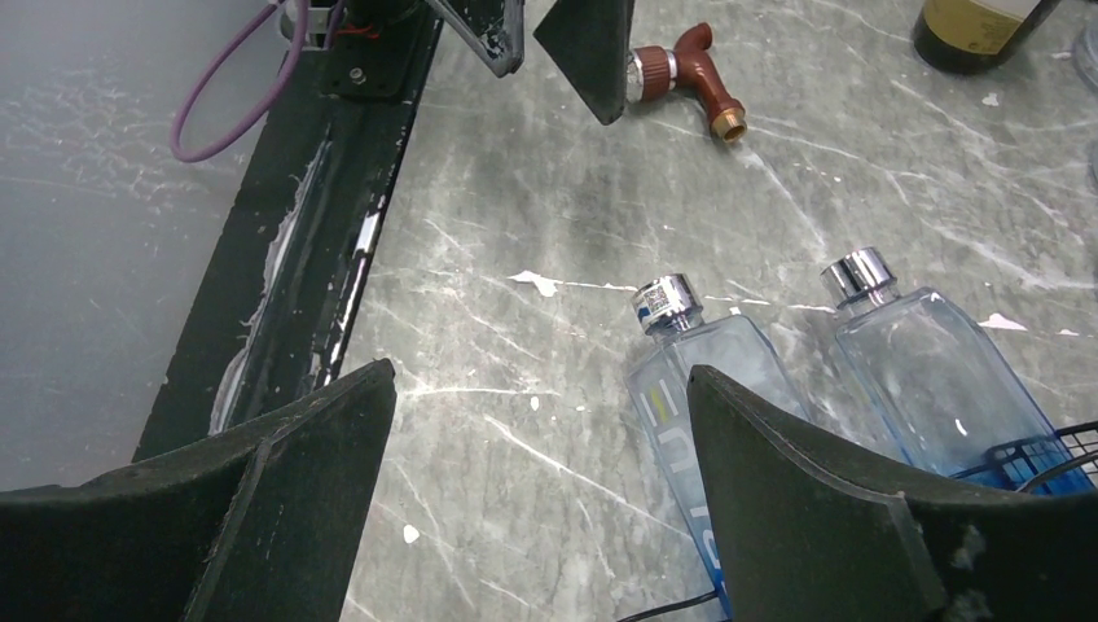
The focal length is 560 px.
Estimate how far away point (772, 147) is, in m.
0.411
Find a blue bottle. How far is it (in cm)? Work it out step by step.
Position in the image: (951, 401)
Endpoints: (878, 412), (986, 336)
Apparent size = sqrt((986 - 878)**2 + (412 - 336)**2) = 132 px
Actual size ~ 6.0 cm
Distance from the camera = focal length * actual size / apparent size = 560 * 6.0 / 132 = 25.5 cm
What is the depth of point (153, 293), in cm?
40.6
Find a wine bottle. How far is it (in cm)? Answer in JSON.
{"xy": [970, 33], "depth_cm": 38.8}
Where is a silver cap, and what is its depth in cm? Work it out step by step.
Position in the image: (859, 272)
Endpoints: (848, 255), (864, 293)
Apparent size = sqrt((864 - 848)**2 + (293 - 255)**2) = 41 px
Actual size ~ 2.2 cm
Distance from the camera = focal length * actual size / apparent size = 560 * 2.2 / 41 = 30.0 cm
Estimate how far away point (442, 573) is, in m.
0.323
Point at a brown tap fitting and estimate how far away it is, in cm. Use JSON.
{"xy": [661, 68], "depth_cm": 40.7}
